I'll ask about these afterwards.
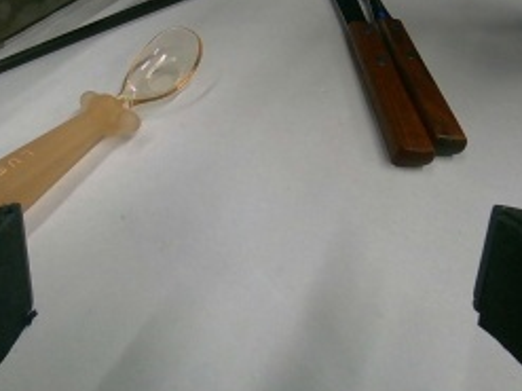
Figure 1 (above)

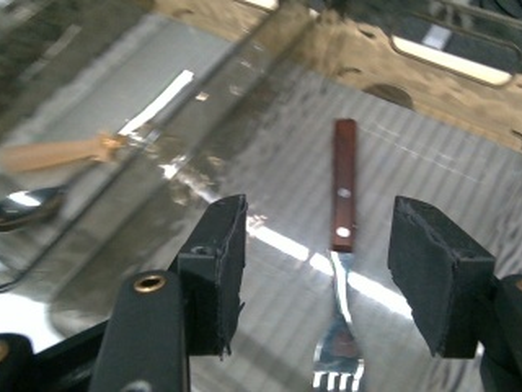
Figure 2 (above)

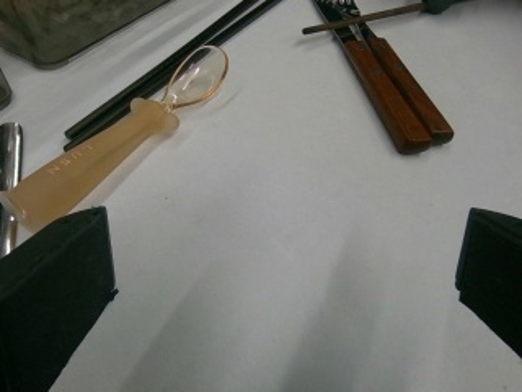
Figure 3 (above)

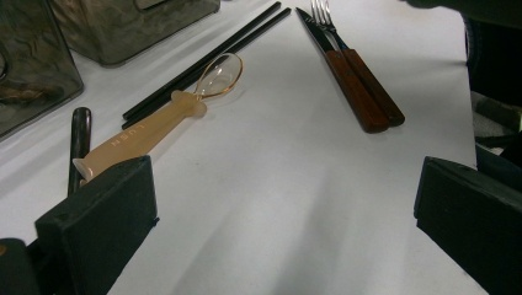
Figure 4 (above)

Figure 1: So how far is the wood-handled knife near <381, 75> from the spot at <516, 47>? I get 11.5 centimetres.
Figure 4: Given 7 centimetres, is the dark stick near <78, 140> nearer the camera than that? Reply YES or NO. NO
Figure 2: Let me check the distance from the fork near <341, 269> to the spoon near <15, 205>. My estimate is 21.6 centimetres.
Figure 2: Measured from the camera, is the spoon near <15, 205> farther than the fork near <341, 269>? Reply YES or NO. YES
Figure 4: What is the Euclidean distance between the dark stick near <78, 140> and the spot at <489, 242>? I get 18.5 centimetres.
